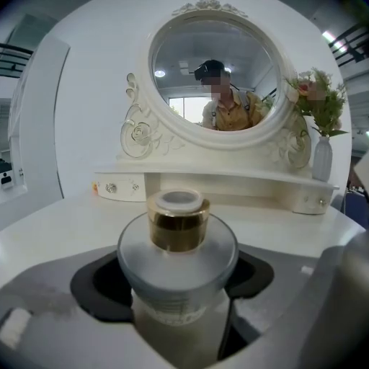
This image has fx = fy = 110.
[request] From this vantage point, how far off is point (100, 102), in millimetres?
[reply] 300 mm.
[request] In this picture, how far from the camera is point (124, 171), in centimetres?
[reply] 22.8 cm.
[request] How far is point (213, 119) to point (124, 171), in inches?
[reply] 11.7 in.
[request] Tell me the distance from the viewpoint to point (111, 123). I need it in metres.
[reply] 0.316 m.
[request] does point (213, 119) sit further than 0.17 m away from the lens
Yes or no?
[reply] Yes.
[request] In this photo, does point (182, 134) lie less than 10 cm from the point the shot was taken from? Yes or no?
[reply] No.
